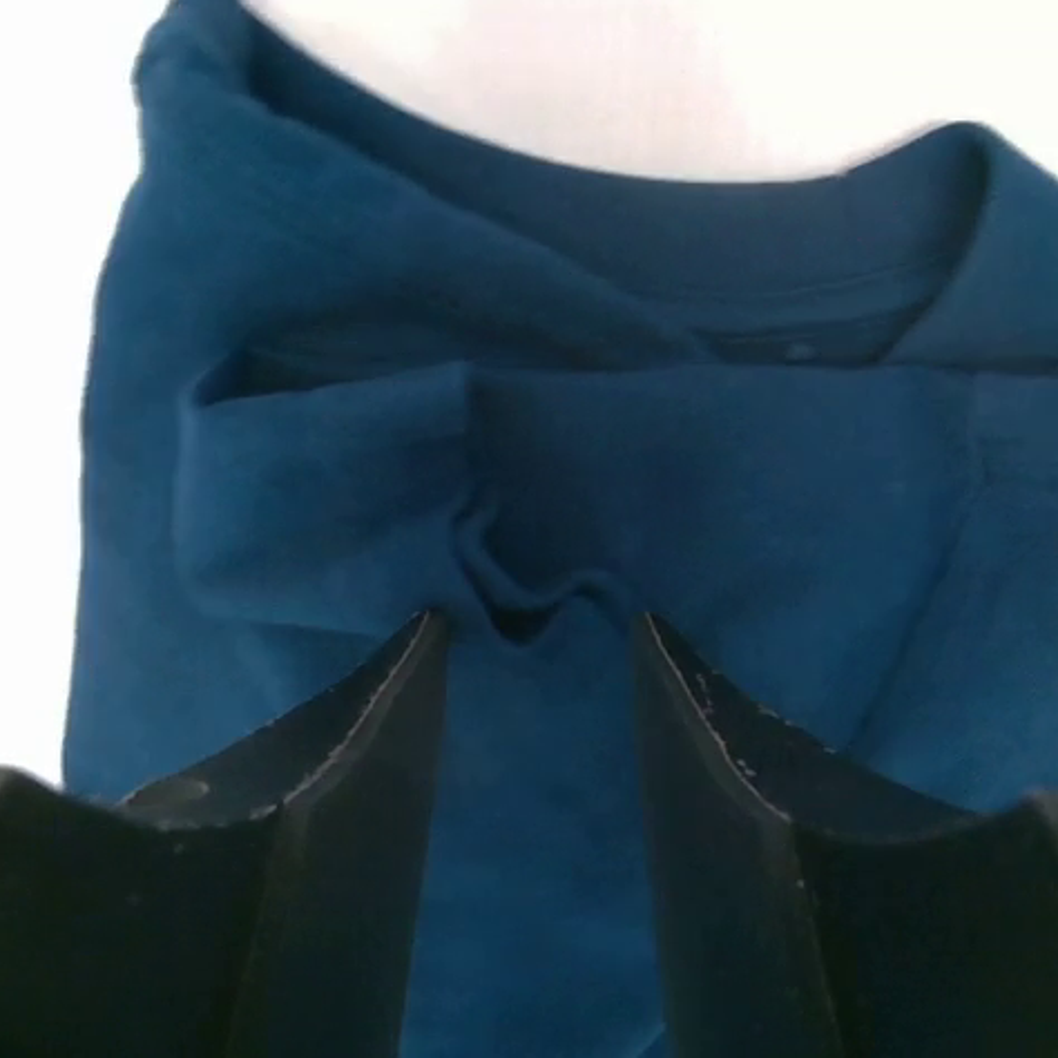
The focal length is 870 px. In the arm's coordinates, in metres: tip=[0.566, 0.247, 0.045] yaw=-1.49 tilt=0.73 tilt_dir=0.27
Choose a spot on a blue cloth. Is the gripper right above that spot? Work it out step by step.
Blue cloth: pixel (896, 422)
Spot straight below the gripper: (535, 628)
Gap right in the image ~ 0.059 m
Gap up in the image ~ 0.036 m
Image right, in the arm's axes = (cos(yaw), sin(yaw)) = (cos(-1.49), sin(-1.49)) = (0.081, -0.997)
Image up, in the arm's axes = (-sin(yaw), cos(yaw)) = (0.997, 0.081)
Move = gap right * image right + gap up * image up = 0.059 * (0.081, -0.997) + 0.036 * (0.997, 0.081) = (0.041, -0.056) m
Target = tip + move = (0.566, 0.247) + (0.041, -0.056) = (0.607, 0.191) m
Length of the move = sqrt(0.041**2 + (-0.056)**2) = 0.069 m
Lined up (within 0.02 m)? 0.069 >= 0.02, so no
